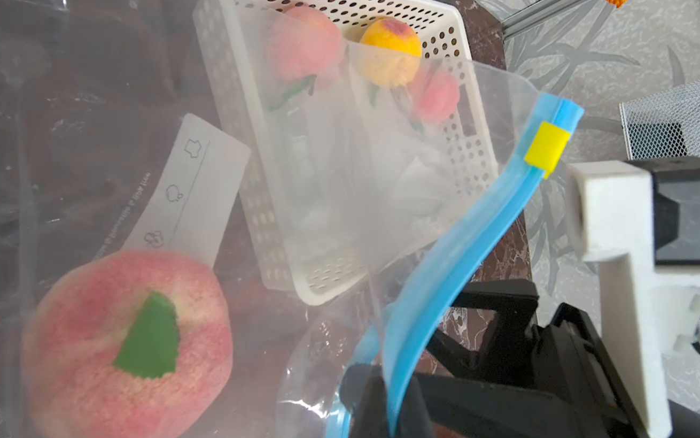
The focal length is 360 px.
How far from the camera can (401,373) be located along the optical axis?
8.1 centimetres

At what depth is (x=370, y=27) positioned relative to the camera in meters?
0.403

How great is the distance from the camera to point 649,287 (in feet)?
0.355

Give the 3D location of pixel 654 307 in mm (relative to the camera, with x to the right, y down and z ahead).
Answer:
(102, 28, 111)

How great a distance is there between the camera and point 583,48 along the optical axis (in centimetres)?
68.4

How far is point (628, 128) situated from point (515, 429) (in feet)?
2.110

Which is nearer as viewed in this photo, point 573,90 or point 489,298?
point 489,298

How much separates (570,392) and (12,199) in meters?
0.304

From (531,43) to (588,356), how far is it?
828 millimetres

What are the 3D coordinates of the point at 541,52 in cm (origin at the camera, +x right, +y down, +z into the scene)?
(43.9, -35.6, 74.9)

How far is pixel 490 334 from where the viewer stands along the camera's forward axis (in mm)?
189

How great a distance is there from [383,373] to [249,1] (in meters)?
0.337

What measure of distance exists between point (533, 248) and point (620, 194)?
74.1 centimetres

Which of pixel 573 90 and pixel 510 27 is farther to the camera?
pixel 510 27

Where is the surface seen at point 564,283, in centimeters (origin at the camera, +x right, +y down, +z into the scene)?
(45.4, 12.7, 71.9)

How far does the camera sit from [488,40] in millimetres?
688

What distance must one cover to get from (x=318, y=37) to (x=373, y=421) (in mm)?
336

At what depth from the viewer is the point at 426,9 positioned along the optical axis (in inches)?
16.88

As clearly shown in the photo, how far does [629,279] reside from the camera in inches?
4.38

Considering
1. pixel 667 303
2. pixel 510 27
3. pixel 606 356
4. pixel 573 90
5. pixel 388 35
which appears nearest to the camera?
pixel 667 303

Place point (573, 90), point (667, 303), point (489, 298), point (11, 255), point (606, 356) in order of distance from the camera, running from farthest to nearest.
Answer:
point (573, 90) > point (11, 255) > point (489, 298) > point (606, 356) > point (667, 303)

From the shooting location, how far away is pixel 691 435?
0.128 metres

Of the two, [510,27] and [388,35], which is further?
[510,27]
